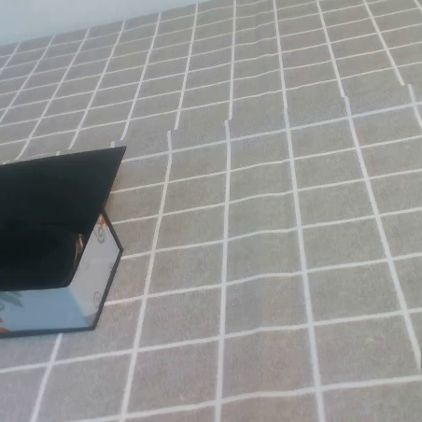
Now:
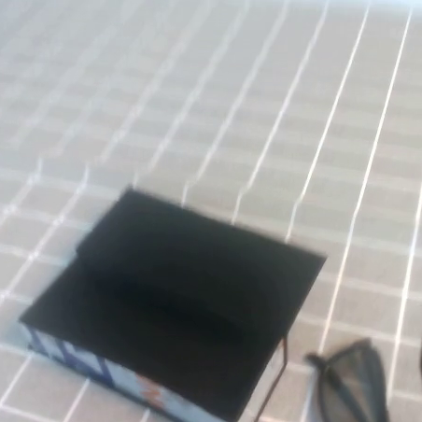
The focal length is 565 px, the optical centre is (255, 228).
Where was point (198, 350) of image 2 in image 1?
[17, 255]
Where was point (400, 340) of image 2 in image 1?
[228, 204]
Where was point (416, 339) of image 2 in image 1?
[243, 197]
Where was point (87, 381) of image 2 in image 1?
out of view
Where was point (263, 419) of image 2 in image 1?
[107, 304]
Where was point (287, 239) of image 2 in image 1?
hidden
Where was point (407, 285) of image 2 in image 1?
[228, 165]
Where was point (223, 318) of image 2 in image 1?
[40, 224]
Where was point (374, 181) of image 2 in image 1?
[187, 107]
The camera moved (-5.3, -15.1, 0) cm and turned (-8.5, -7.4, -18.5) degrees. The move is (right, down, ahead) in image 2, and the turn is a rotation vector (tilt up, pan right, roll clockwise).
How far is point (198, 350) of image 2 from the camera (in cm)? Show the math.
Match in image 1: (17, 255)
Lens distortion: small
With the camera's turn undone = (17, 255) rotated by (8.5, 7.4, 18.5) degrees = (112, 110)
Disparity in y = 110 - 350 = -240 px
Pixels from centre = 110 - 228 = -118 px
Depth = (focal length * move down - pixels from centre * move ahead) / disparity = (565 * (-15.1) - (-118) * 0) / (-240) = (-8531.5 - 0) / (-240) = -8531.5 / (-240) = 35.5 cm
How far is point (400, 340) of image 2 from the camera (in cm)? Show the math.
Match in image 1: (228, 204)
Lens distortion: small
With the camera's turn undone = (228, 204) rotated by (8.5, 7.4, 18.5) degrees = (323, 124)
Disparity in y = 124 - 340 = -216 px
Pixels from centre = 124 - 228 = -104 px
Depth = (focal length * move down - pixels from centre * move ahead) / disparity = (565 * (-15.1) - (-104) * 0) / (-216) = (-8531.5 - 0) / (-216) = -8531.5 / (-216) = 39.5 cm
